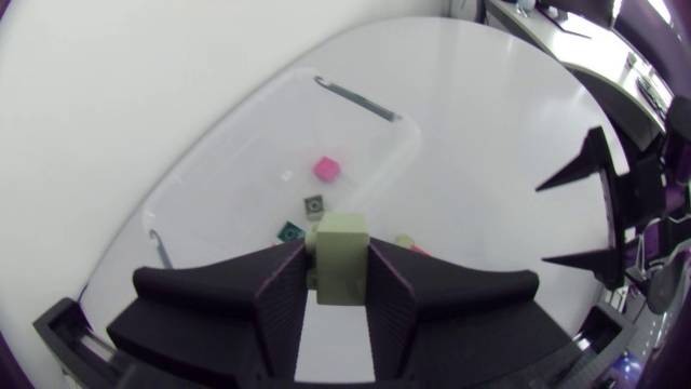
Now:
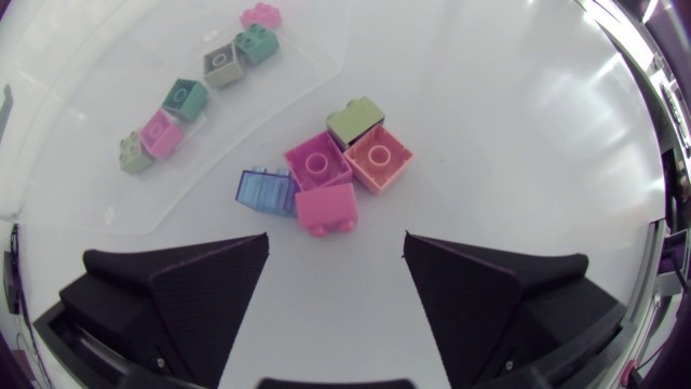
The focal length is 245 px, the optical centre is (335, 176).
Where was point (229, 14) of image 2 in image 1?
[295, 156]
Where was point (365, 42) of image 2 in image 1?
[394, 183]
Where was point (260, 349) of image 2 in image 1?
[365, 355]
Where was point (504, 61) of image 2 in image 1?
[478, 171]
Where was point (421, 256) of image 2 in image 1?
on the gripper
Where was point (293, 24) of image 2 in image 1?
[347, 170]
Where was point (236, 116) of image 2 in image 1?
hidden
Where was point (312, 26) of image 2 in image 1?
[360, 172]
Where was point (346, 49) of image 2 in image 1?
[384, 190]
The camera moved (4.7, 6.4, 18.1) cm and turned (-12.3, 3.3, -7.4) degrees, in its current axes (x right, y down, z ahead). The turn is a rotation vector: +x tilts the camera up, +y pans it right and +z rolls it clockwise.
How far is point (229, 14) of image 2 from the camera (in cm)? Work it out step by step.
In image 1: (295, 156)
Lens distortion: too large to triangulate
Estimated depth ≈ 24.1 cm
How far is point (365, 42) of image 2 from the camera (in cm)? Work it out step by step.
In image 1: (394, 183)
Lens distortion: too large to triangulate
Estimated depth ≈ 20.3 cm
